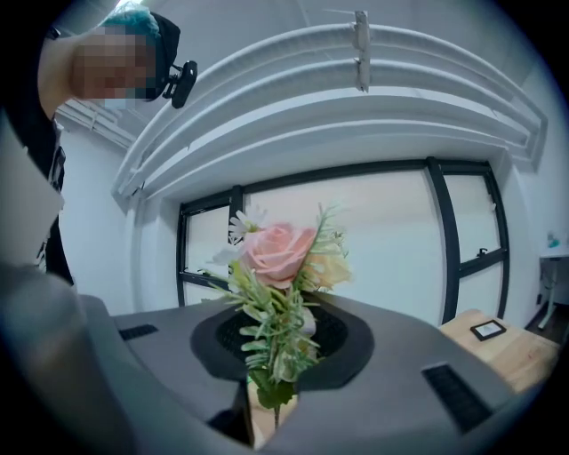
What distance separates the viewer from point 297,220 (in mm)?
1048

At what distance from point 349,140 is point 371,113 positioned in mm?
295

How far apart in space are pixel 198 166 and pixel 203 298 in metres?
1.34

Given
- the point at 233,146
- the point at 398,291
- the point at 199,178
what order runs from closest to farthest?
the point at 398,291 → the point at 233,146 → the point at 199,178

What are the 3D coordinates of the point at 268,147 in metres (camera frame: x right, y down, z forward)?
(-0.116, -0.523, 0.847)

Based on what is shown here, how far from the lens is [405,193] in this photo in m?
0.80

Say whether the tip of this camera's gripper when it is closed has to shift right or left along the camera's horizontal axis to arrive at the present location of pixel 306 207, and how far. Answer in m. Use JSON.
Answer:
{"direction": "right", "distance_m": 0.175}

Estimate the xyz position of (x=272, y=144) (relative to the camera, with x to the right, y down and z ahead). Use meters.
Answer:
(-0.085, -0.546, 0.839)

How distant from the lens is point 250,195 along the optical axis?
1.24 metres

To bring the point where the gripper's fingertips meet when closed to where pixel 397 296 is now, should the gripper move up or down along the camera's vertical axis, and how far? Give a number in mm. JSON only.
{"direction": "down", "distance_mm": 464}

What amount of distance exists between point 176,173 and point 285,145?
4.044 feet

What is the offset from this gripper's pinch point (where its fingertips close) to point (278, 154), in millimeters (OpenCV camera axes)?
(-33, -508, 709)

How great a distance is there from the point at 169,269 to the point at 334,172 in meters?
1.97

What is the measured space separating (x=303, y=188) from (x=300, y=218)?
0.25 m

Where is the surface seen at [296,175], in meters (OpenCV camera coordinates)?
(0.094, -0.396, 1.056)

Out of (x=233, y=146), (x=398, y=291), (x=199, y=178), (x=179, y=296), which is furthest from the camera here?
(x=179, y=296)

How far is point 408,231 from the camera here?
764mm

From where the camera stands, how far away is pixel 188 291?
1.28 metres

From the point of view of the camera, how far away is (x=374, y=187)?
0.89 metres

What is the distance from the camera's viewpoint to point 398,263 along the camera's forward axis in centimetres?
75.7

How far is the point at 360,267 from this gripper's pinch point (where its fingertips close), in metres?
0.95

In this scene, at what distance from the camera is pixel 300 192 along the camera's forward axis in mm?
1078

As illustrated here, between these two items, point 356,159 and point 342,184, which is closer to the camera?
point 356,159

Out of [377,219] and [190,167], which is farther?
[190,167]

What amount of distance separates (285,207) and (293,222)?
0.482 ft

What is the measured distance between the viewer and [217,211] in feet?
4.21

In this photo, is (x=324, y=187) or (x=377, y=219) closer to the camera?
(x=377, y=219)
